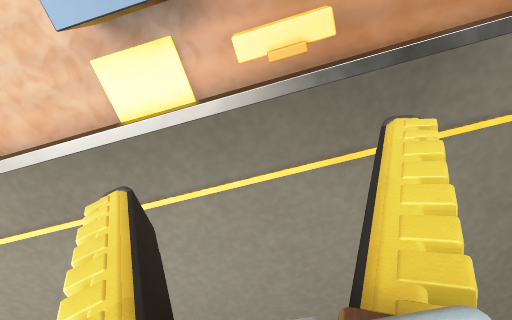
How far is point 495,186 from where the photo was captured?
1477mm

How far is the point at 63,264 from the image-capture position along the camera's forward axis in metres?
1.73

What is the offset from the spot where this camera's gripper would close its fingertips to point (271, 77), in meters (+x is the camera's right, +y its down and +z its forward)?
(0.019, -0.115, 0.265)

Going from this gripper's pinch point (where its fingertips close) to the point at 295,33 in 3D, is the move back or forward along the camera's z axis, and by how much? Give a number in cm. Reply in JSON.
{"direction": "forward", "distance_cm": 13.6}

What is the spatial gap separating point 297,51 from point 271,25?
0.103 ft

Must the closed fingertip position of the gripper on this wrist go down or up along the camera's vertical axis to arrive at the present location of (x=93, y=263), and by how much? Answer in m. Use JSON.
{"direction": "down", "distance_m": 0.022}

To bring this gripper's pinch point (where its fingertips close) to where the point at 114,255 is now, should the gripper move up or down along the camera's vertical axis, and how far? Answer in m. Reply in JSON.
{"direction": "down", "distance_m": 0.020}

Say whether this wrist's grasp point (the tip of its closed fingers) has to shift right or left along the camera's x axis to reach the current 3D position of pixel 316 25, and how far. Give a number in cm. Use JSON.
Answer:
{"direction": "right", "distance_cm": 5.1}

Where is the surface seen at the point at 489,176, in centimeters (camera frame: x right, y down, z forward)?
(107.0, 7.6, 145.2)

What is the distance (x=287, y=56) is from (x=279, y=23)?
0.03 m

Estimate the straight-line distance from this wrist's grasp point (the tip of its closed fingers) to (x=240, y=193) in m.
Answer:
1.37

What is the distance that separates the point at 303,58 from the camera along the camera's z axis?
39.4 centimetres

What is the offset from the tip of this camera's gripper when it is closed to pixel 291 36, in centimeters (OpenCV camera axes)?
(3.0, -11.7, 13.7)

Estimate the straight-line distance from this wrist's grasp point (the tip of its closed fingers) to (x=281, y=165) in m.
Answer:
1.30

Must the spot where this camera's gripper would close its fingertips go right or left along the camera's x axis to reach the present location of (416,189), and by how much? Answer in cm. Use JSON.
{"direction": "right", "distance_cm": 4.1}

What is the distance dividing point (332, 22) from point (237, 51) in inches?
3.37

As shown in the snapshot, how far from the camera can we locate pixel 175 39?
0.38m

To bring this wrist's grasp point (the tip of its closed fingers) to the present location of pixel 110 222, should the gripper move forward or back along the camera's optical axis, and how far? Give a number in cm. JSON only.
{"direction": "back", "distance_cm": 2.6}

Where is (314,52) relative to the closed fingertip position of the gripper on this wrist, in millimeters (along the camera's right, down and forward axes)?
(71, -142, 250)

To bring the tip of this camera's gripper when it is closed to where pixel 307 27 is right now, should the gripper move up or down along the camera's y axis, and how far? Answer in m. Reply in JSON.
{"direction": "up", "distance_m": 0.124}
